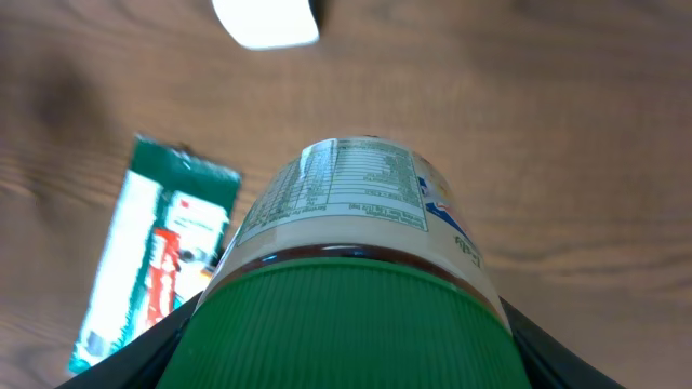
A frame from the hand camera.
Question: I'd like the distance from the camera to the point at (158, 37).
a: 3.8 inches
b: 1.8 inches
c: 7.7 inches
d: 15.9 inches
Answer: d

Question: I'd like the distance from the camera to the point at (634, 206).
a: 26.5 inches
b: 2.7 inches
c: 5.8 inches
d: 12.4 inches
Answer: d

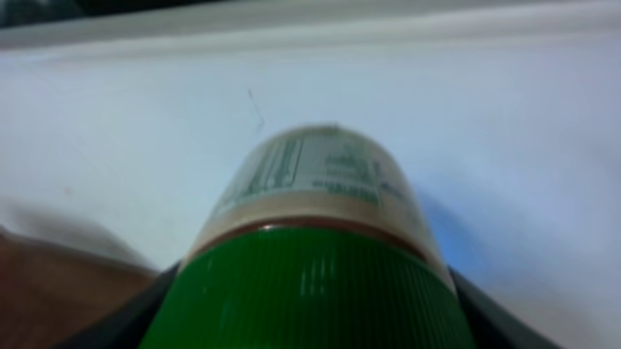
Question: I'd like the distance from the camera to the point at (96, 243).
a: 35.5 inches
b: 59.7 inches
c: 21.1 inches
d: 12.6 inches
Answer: c

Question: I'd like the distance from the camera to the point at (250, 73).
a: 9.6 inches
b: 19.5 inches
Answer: a

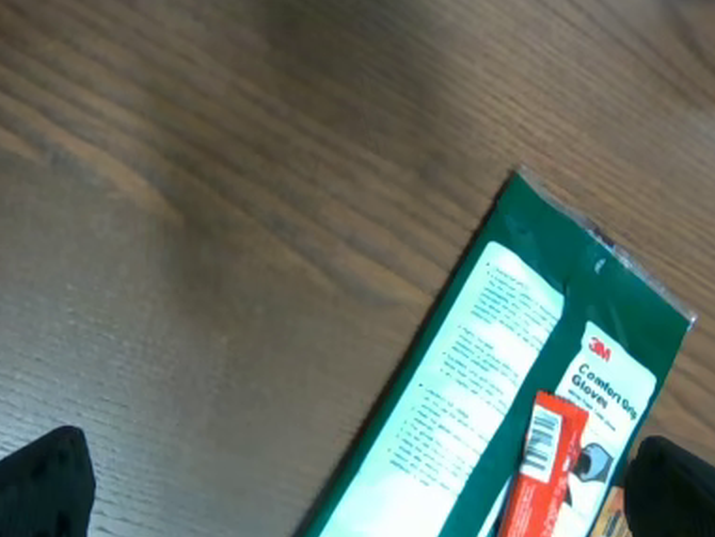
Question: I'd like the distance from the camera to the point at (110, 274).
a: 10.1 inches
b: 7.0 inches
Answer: a

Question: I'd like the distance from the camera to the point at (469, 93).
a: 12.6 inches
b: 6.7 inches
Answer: a

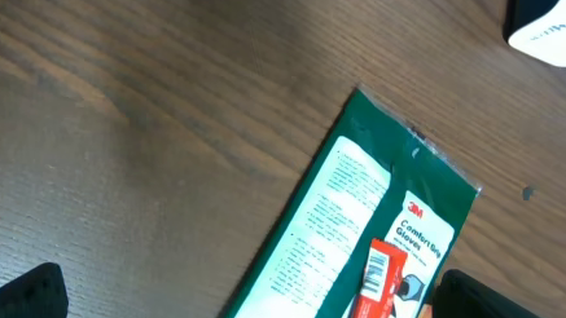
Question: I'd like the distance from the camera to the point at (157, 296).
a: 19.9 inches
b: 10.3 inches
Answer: b

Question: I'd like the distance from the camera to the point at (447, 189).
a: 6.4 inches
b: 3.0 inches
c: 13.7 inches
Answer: c

